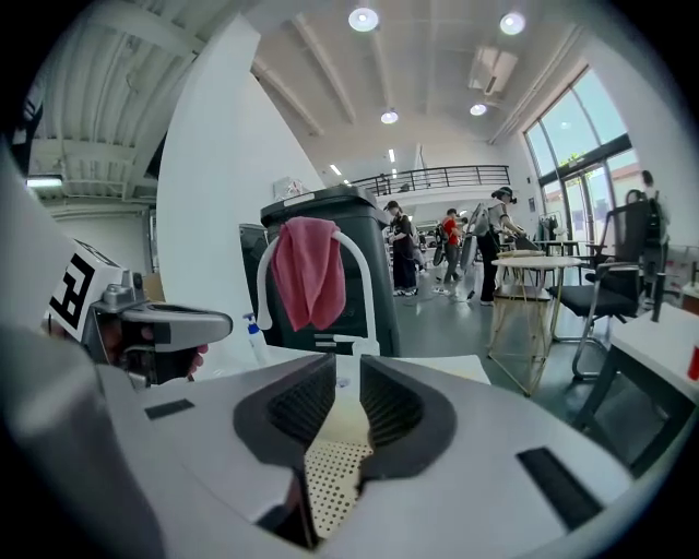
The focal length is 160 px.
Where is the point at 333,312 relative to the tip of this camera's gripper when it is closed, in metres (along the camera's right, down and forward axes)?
(-0.026, 0.016, 0.197)

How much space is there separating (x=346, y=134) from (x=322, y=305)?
20.961ft

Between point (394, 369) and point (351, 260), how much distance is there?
1.810ft

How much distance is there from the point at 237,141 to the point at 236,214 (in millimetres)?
322

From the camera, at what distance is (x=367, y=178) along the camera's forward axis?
17.704 ft

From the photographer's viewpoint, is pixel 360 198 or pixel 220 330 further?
pixel 360 198

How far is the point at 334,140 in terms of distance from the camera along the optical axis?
470.7 cm

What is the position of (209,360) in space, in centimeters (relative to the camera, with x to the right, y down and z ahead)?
(-42.2, 25.2, 36.6)

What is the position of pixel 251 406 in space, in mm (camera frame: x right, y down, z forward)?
(-34, 45, 42)

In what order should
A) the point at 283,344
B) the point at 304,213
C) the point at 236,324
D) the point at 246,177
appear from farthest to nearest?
the point at 246,177 → the point at 283,344 → the point at 304,213 → the point at 236,324

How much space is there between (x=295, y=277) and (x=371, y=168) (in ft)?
21.086

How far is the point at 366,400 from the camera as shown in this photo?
9.6 centimetres

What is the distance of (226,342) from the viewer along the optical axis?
17.20 inches

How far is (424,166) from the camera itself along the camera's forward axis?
478.2 cm

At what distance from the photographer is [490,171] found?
12.741 ft

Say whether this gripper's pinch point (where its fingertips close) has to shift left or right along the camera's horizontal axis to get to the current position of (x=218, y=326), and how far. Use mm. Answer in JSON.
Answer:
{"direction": "left", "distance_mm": 123}

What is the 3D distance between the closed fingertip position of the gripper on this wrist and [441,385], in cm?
6.6

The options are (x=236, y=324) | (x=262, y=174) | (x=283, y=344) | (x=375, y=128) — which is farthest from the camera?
(x=375, y=128)

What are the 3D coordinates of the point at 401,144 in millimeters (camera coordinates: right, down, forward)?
(1647, -4342, 4455)

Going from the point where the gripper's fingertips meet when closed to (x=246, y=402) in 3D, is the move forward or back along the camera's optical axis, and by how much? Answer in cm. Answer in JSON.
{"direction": "back", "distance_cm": 6.4}

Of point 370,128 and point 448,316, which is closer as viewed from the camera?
point 448,316

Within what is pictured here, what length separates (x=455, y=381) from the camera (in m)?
0.063

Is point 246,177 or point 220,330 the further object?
point 246,177

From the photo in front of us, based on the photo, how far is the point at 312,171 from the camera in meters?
3.018

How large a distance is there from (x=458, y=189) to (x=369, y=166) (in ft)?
10.308

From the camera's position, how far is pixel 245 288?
538mm

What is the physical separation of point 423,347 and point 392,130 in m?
6.027
